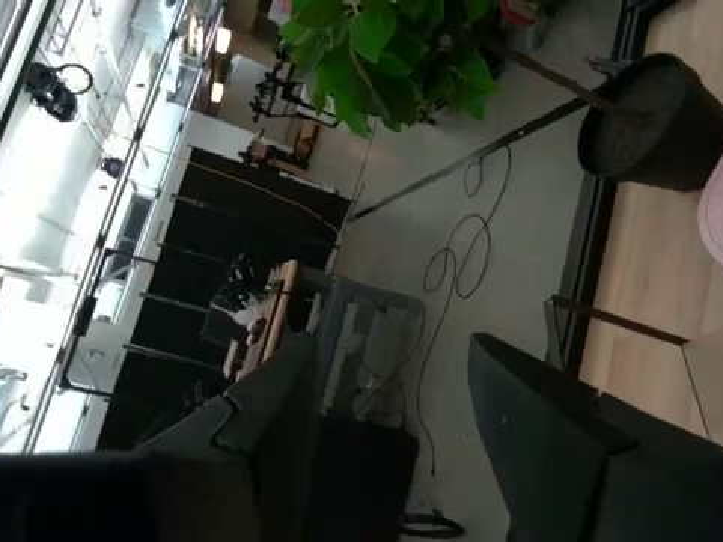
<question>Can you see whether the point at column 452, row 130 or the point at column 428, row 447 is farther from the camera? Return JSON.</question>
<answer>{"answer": "point at column 452, row 130"}</answer>
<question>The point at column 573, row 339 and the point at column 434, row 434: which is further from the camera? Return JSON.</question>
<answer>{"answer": "point at column 434, row 434"}</answer>
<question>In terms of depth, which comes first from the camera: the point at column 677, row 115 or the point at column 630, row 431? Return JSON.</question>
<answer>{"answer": "point at column 630, row 431"}</answer>
